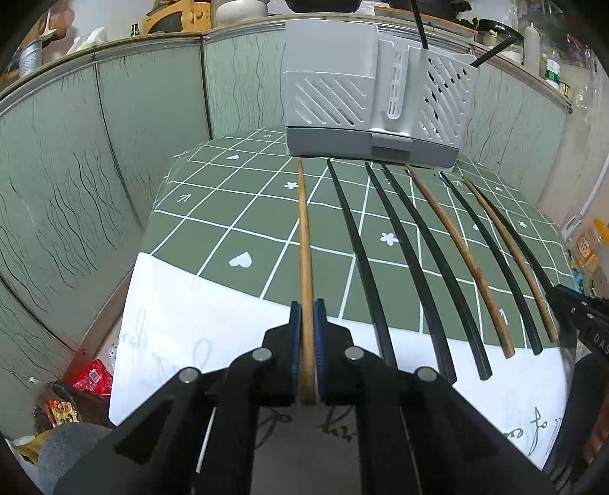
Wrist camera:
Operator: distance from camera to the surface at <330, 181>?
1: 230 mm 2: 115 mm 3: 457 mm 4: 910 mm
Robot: 1
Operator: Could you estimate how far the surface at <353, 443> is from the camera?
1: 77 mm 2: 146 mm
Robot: 1
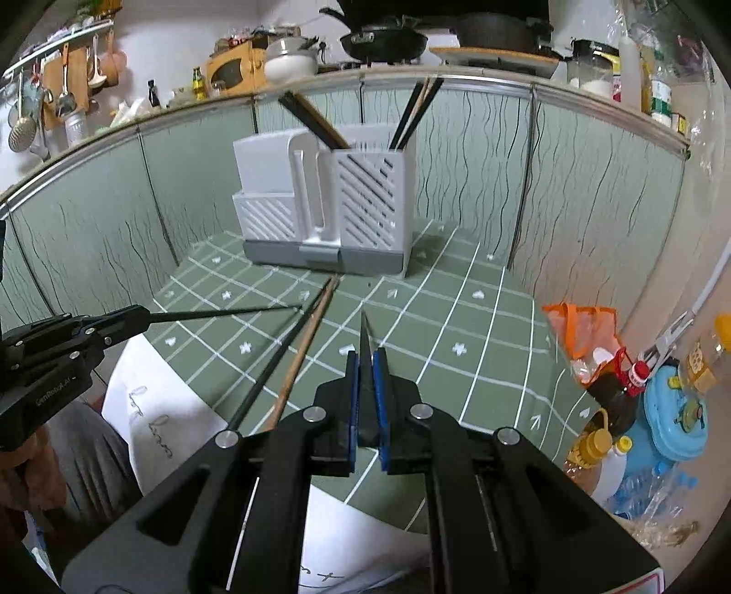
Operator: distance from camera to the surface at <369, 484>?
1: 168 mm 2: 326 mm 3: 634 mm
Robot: 1
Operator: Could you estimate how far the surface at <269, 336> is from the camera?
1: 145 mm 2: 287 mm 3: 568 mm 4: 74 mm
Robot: 2
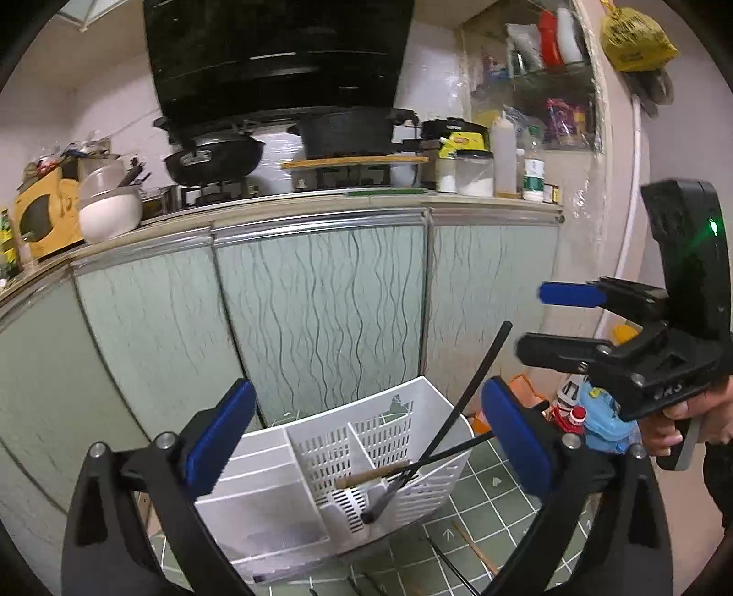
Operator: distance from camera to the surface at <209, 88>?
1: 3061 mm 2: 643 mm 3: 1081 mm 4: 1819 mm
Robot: 2
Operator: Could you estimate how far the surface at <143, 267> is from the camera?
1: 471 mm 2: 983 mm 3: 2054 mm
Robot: 1
